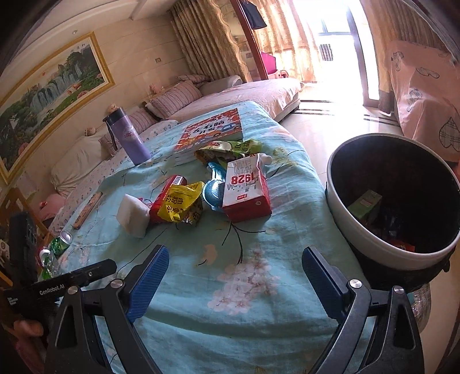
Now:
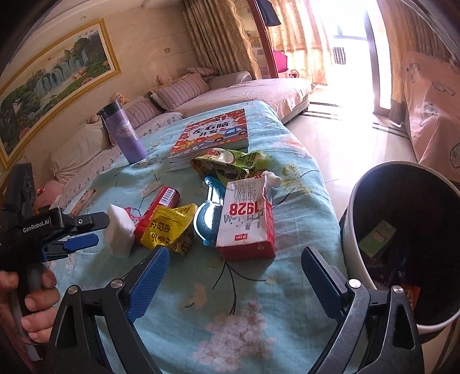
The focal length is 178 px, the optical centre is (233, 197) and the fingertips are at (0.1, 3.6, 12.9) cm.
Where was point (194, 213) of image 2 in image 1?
[202, 188]
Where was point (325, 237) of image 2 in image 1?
[310, 193]
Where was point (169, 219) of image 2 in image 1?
[182, 193]
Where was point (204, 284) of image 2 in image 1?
[214, 243]
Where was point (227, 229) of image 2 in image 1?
[230, 193]
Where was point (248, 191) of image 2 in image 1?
[245, 167]
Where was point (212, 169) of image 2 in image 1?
[213, 157]
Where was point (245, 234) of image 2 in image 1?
[245, 194]
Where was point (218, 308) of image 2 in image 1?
[227, 261]
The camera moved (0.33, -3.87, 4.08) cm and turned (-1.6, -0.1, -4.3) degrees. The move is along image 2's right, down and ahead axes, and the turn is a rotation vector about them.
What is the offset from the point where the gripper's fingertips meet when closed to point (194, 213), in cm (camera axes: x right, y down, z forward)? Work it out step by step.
In image 1: (202, 188)
Lens distortion: small
Corrected for the turn = (202, 188) rotated by (1.6, 0.1, 4.3) degrees = (203, 181)
Disparity in y = 181 - 213 = -32 px
Pixels from centre = 181 - 197 = -16 px
Depth = (focal length * move down - pixels from centre * move ahead) / disparity = (178 * (-3.87) - (-16) * 4.08) / (-32) = (-688.86 - (-65.28)) / (-32) = -623.58 / (-32) = 19.5 cm
Right of the camera = (x - centre x) * depth / focal length = (194 - 233) * 19.5 / 178 = -4.3 cm
Down from the camera = (y - centre y) * depth / focal length = (213 - 197) * 19.5 / 178 = 1.8 cm
Offset = (right, down, depth) - fingertips = (-4.3, 1.8, 19.5) - (0.1, 3.6, 12.9) = (-4.4, -1.8, 6.6) cm
Between the fingers? no
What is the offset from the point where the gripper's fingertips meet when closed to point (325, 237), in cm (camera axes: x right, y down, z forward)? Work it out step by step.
In image 1: (310, 193)
Lens distortion: too large to triangulate
Depth ≈ 14.1 cm
Right of the camera ≈ 8.2 cm
Down from the camera ≈ 3.6 cm
Offset = (right, down, depth) - fingertips = (8.2, 3.6, 14.1) - (0.1, 3.6, 12.9) = (8.1, 0.0, 1.2) cm
Between the fingers? no
